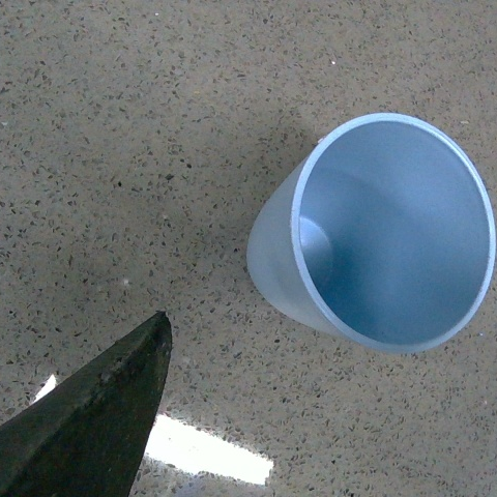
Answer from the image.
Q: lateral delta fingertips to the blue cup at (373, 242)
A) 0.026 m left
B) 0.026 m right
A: B) 0.026 m right
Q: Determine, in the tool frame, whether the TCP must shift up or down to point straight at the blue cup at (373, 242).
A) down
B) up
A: A) down
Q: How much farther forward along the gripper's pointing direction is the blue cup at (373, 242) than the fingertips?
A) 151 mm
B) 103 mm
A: B) 103 mm
